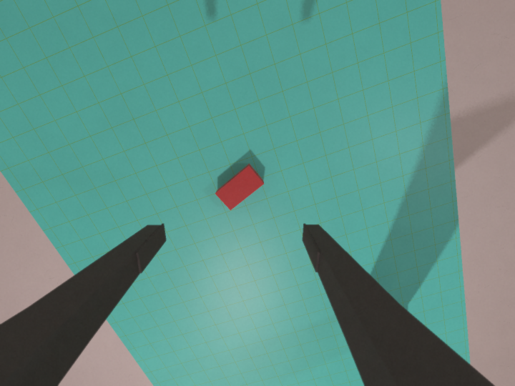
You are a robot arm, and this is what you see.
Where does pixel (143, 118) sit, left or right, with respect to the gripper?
left
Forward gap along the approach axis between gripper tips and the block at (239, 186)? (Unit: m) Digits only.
0.127
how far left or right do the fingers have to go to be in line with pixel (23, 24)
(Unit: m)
0.210 left
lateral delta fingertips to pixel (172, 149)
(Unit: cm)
8.1 left
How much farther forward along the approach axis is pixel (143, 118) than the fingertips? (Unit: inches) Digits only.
5.7
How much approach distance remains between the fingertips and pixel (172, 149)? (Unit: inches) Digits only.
5.7
